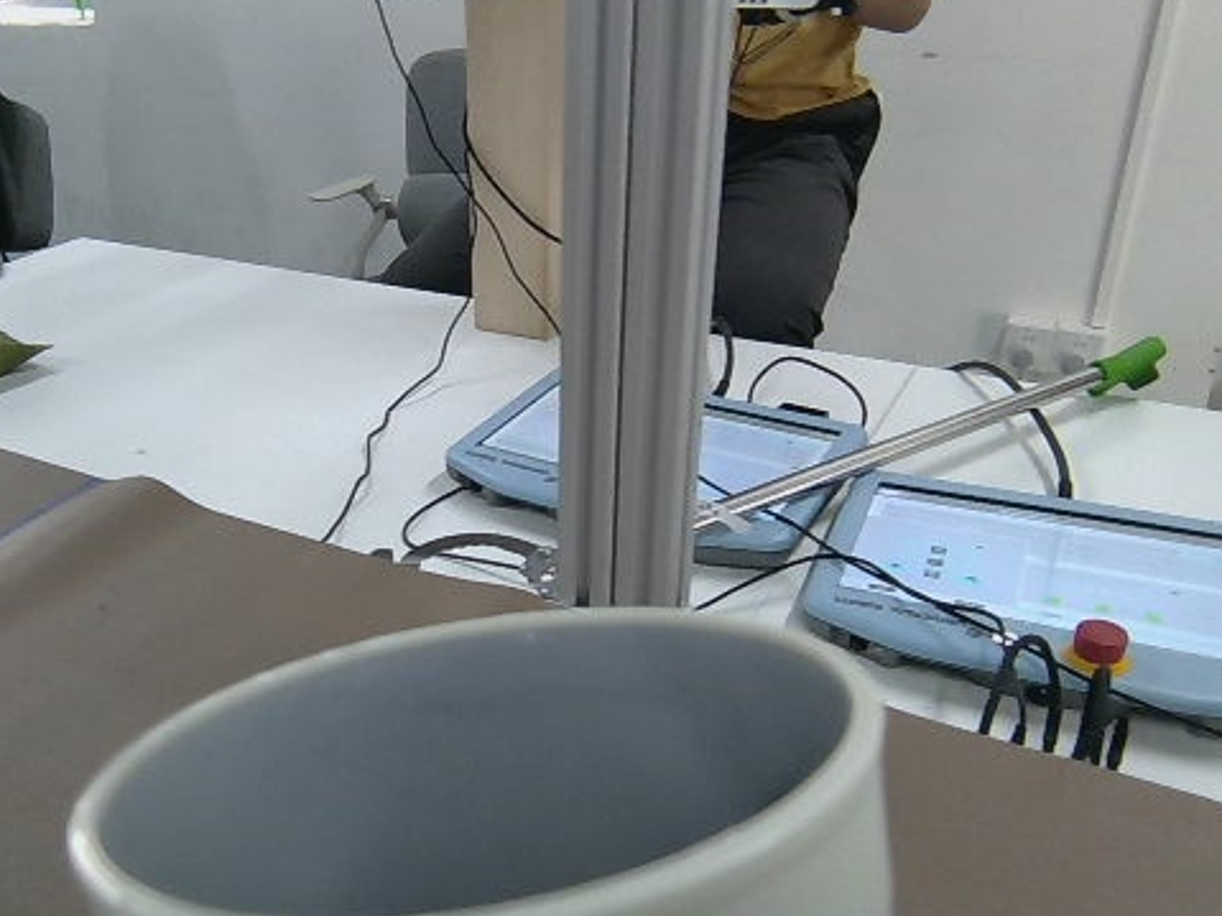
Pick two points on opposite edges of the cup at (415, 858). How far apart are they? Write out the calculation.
Real size ≈ 8.0 cm
Opposite edges: (72, 858), (886, 858)
Apparent size = 886 - 72 = 814 px
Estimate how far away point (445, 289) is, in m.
1.508
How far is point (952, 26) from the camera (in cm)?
212.1
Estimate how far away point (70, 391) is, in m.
1.219
